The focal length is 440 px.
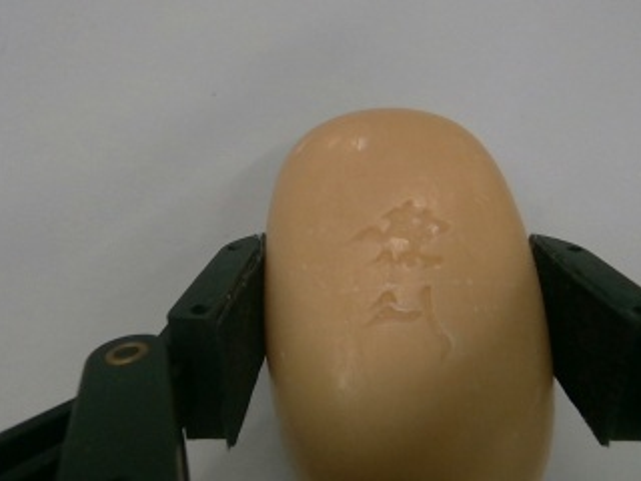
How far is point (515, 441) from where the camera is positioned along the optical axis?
0.237 ft

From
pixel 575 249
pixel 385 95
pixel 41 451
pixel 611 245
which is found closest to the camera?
pixel 41 451

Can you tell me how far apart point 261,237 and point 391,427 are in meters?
0.048

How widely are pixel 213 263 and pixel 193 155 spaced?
66mm

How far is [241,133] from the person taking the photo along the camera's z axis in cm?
14.3

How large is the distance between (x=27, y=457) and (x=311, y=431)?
0.134 feet

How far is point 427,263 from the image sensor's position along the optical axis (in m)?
0.078

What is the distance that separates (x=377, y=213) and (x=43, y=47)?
15.0 centimetres

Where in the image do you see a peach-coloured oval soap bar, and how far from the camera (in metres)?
(409, 301), 0.075 metres

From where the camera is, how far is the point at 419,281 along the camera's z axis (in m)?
0.077

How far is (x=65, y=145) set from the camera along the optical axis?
146mm

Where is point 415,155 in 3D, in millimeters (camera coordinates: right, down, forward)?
(20, -18, 88)

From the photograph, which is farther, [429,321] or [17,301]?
[17,301]

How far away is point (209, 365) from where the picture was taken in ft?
0.226

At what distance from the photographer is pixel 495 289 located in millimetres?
77

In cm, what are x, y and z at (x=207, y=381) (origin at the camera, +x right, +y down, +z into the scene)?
(-1.8, 2.2, 7.0)

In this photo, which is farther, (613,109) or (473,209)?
(613,109)

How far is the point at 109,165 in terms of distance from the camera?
0.142 m
